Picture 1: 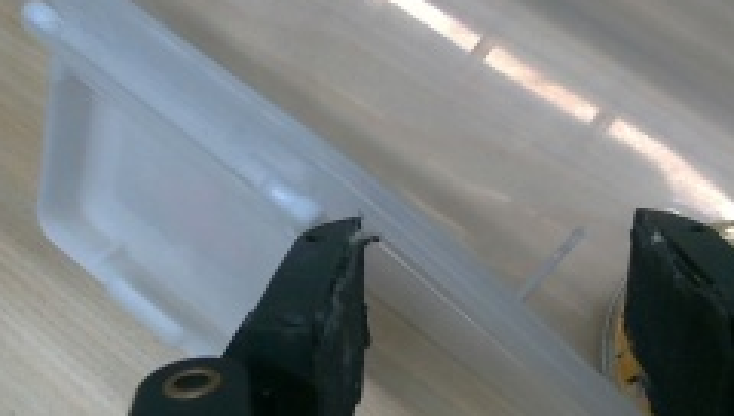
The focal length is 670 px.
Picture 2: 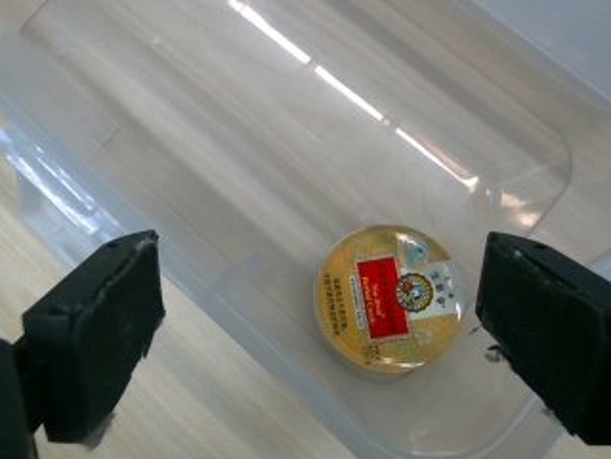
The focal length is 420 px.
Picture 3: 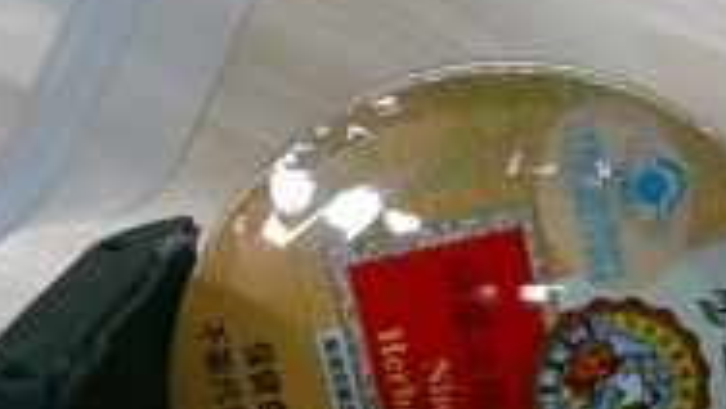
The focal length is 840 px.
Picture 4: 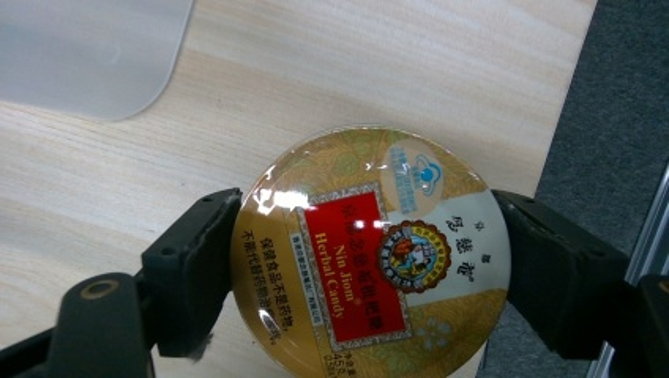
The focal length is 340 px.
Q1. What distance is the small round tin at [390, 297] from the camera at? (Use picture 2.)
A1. 19.5 cm

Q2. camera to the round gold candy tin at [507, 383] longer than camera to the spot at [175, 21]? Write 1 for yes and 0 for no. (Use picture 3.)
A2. 0

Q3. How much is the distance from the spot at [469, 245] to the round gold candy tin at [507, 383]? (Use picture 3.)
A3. 1.3 cm

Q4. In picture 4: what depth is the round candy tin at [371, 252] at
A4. 7.4 cm

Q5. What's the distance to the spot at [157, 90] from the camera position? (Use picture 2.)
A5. 23.9 cm

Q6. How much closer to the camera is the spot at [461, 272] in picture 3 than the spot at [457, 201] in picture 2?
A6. 16.0 cm

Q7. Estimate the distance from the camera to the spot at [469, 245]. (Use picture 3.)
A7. 7.3 cm

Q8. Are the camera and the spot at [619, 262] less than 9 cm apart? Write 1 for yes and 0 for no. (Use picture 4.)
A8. 1

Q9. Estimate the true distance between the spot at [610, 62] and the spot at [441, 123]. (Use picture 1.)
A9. 5.8 cm

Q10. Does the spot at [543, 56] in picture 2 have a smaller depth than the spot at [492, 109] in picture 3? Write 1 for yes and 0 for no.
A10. 0

